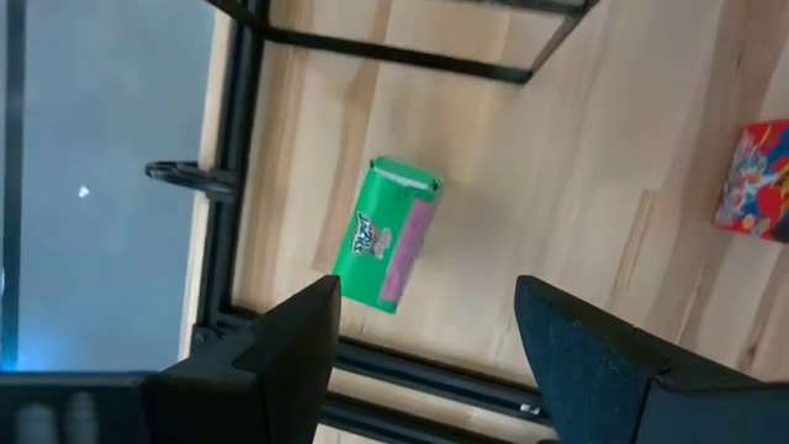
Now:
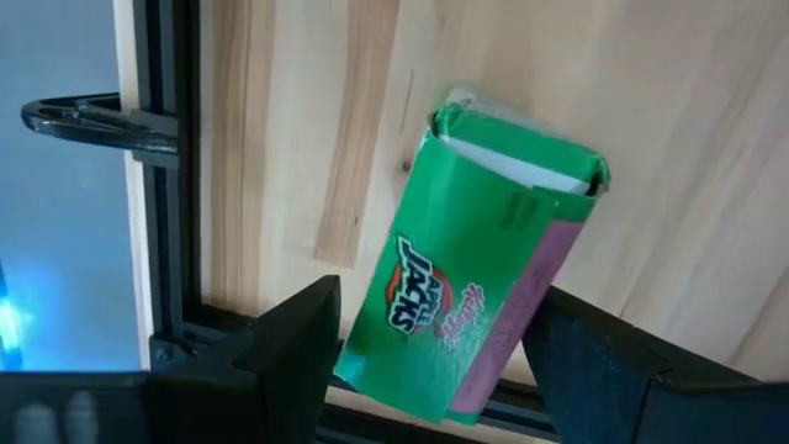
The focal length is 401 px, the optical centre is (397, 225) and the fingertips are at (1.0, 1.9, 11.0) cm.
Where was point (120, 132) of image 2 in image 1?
[199, 180]
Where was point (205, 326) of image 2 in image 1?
[234, 317]
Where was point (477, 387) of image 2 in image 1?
[393, 283]
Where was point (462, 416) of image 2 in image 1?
[388, 302]
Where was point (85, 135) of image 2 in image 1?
[180, 180]
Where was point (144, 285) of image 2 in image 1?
[194, 285]
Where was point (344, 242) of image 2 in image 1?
[332, 258]
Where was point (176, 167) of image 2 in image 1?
[231, 202]
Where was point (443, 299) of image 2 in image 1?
[374, 235]
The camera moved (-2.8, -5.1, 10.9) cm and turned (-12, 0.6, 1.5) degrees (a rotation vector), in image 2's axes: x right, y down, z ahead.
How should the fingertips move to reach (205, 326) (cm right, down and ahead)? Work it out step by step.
Match in image 1: (234, 317)
Lens distortion: small
With the camera's turn undone = (234, 317) rotated by (12, -0.6, -1.5) degrees = (235, 236)
Disparity in y = 236 - 326 = -90 px
Pixels from centre = 236 - 225 = 11 px
Depth = (focal length × move down - pixels from centre × move ahead) / disparity = (401 × (-5.1) - 11 × 10.9) / (-90) = (-2045.1 - 119.9) / (-90) = -2165 / (-90) = 24.1 cm
Right of the camera = (x - centre x) × depth / focal length = (205 - 397) × 24.1 / 401 = -11.5 cm
Down from the camera = (y - centre y) × depth / focal length = (326 - 225) × 24.1 / 401 = 6.1 cm
Offset = (right, down, depth) - fingertips = (-11.5, 6.1, 24.1) - (1.0, 1.9, 11.0) = (-12.5, 4.2, 13.1) cm
Between the fingers? no
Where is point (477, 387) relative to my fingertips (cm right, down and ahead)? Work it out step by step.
Match in image 1: (393, 283)
Lens distortion: small
With the camera's turn undone = (393, 283) rotated by (12, -0.6, -1.5) degrees = (389, 199)
Disparity in y = 199 - 387 = -188 px
Pixels from centre = 199 - 225 = -26 px
Depth = (focal length × move down - pixels from centre × move ahead) / disparity = (401 × (-5.1) - (-26) × 10.9) / (-188) = (-2045.1 - (-283.4)) / (-188) = -1761.7 / (-188) = 9.4 cm
Right of the camera = (x - centre x) × depth / focal length = (477 - 397) × 9.4 / 401 = 1.9 cm
Down from the camera = (y - centre y) × depth / focal length = (387 - 225) × 9.4 / 401 = 3.8 cm
Offset = (right, down, depth) - fingertips = (1.9, 3.8, 9.4) - (1.0, 1.9, 11.0) = (0.9, 1.9, -1.6) cm
Between the fingers? maybe
